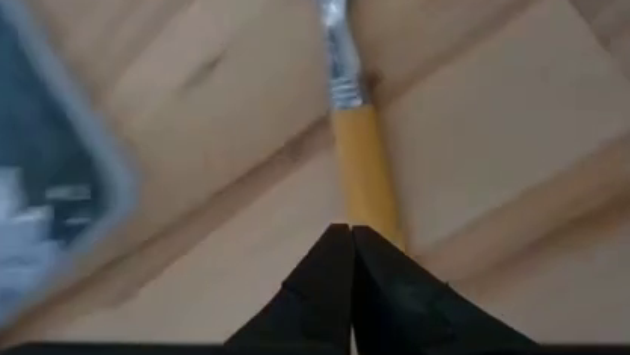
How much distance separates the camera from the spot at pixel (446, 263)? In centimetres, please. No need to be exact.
15cm
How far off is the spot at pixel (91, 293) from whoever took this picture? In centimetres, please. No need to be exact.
21cm
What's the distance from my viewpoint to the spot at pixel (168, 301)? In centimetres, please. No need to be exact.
19cm
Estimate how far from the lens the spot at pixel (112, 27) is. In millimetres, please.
175mm
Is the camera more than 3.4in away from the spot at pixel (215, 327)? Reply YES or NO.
YES
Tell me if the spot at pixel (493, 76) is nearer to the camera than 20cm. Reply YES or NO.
YES
